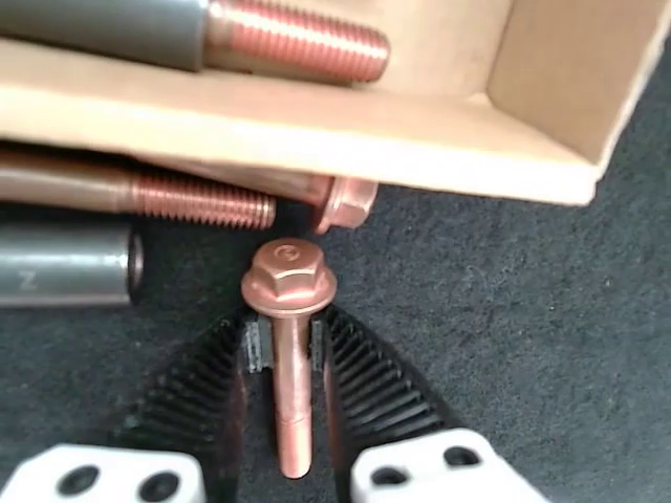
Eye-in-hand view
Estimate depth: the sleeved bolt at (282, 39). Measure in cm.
about 9.4 centimetres
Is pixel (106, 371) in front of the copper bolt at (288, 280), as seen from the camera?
no
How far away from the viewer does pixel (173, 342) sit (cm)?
about 14.3 centimetres
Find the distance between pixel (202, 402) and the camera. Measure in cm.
about 9.1 centimetres
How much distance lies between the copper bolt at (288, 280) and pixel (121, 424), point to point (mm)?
about 45 millimetres
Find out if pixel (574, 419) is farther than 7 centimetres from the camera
yes
